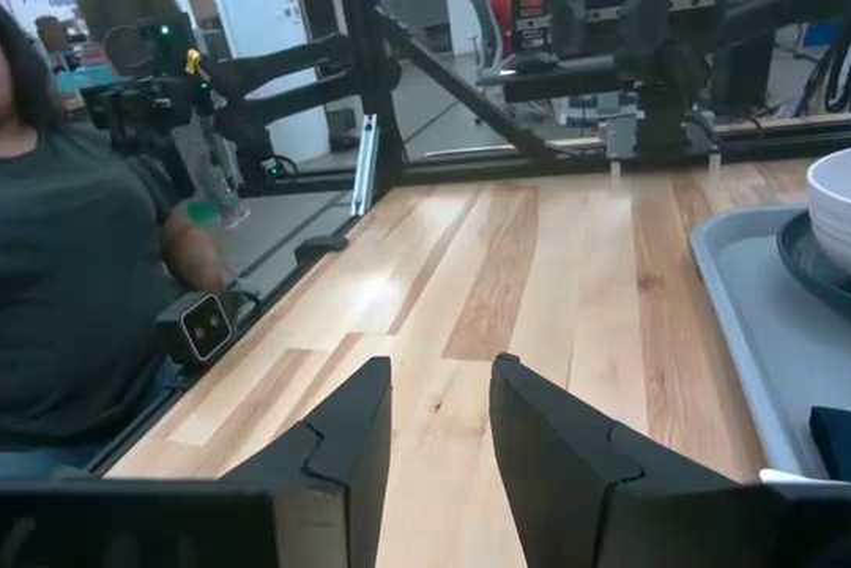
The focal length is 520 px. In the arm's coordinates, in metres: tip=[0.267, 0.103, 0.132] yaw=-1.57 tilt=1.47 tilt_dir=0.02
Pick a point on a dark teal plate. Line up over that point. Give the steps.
Dark teal plate: at (850, 297)
Spot straight below the gripper: below the picture
Error right in the picture ~ 0.237 m
Error up in the picture ~ 0.170 m
Picture right, in the arm's axes = (cos(yaw), sin(yaw)) = (cos(-1.57), sin(-1.57)) = (0.001, -1.000)
Picture up, in the arm's axes = (-sin(yaw), cos(yaw)) = (1.000, 0.001)
Move = error right * picture right + error up * picture up = 0.237 * (0.001, -1.000) + 0.170 * (1.000, 0.001) = (0.170, -0.237) m
Target = tip + move = (0.267, 0.103) + (0.170, -0.237) = (0.437, -0.134) m
Length of the move = sqrt(0.170**2 + (-0.237)**2) = 0.292 m
Already lined up (within 0.02 m)? 0.292 >= 0.02, so no
